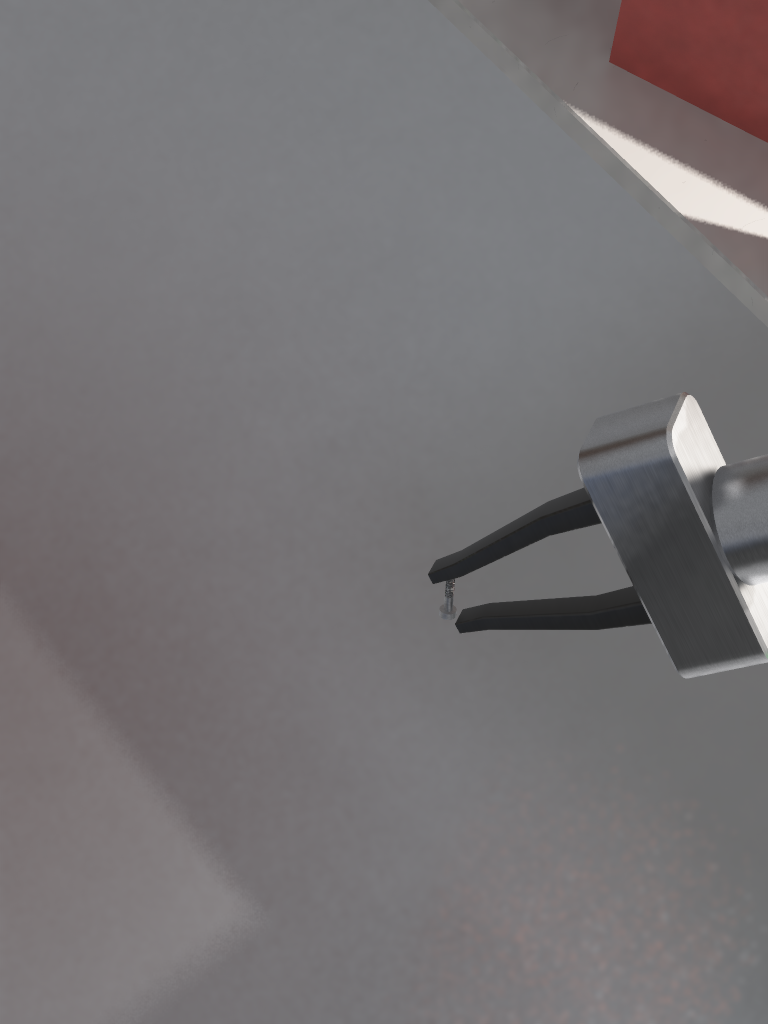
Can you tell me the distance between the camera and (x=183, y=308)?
2043 mm

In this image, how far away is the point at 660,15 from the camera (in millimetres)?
1305

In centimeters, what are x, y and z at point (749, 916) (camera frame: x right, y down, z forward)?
(35.9, 39.7, 176.9)

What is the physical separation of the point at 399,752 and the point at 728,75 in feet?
2.62

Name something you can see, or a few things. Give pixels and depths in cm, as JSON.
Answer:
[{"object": "bolt", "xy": [448, 607], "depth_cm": 98.5}]

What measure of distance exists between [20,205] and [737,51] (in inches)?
41.45

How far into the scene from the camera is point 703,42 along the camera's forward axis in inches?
51.26

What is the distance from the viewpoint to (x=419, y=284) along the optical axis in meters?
2.06

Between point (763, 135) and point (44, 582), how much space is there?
3.019 feet

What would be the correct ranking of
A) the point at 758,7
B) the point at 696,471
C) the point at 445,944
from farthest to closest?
the point at 445,944
the point at 758,7
the point at 696,471

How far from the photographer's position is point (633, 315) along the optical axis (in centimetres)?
205.0

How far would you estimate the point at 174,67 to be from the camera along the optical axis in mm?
2182

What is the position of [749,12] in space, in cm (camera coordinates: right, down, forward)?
(25.4, -34.7, 125.1)

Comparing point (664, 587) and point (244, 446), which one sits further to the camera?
point (244, 446)

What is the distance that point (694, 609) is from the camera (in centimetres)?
89.9

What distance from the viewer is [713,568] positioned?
2.893 feet

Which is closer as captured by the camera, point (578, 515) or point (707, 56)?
point (578, 515)

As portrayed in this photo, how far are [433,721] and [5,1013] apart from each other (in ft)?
1.66
